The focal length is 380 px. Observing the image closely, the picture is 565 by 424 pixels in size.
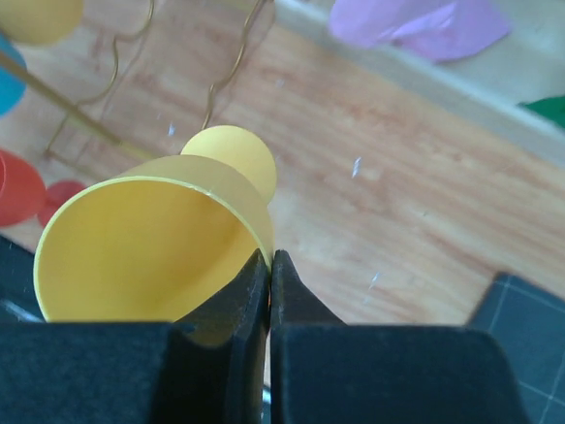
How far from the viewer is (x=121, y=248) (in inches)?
6.46

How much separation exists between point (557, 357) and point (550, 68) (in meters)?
0.375

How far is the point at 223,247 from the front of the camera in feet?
0.647

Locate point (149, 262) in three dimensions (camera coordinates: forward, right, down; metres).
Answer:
(0.175, -0.061, 0.023)

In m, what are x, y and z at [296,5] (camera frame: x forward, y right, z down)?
(0.475, 0.017, -0.263)

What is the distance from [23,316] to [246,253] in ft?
1.440

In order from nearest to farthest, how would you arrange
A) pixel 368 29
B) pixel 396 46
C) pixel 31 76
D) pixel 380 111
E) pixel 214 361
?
pixel 214 361
pixel 31 76
pixel 368 29
pixel 396 46
pixel 380 111

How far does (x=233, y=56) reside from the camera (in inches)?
20.70

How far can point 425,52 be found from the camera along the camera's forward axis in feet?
1.508

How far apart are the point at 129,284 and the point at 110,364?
14.3 cm

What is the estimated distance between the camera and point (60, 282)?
13.5cm

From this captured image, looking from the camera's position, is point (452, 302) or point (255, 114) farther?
point (255, 114)

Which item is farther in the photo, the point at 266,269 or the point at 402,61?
the point at 402,61

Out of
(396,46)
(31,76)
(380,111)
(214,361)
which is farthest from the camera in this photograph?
(380,111)

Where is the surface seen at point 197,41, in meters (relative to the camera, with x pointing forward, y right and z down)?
(0.531, -0.121, -0.241)

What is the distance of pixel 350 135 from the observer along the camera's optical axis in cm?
50.2

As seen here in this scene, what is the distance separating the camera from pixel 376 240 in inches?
18.90

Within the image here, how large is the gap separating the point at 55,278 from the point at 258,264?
7.3 centimetres

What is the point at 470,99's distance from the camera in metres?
0.459

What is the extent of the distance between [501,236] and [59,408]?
1.761 feet

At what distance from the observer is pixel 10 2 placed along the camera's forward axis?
29.2 cm

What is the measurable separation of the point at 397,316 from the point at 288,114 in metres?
0.297

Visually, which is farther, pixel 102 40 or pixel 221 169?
pixel 102 40
